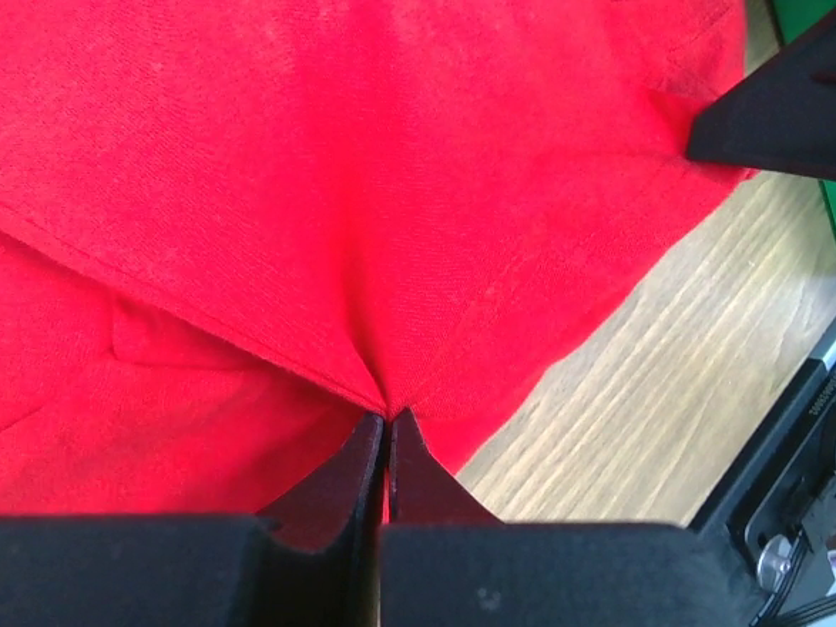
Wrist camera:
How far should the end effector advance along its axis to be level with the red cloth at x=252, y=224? 2.7 centimeters.
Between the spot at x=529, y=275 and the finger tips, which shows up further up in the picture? The spot at x=529, y=275.
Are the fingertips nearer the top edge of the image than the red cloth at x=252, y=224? No.
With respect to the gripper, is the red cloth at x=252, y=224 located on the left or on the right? Left.
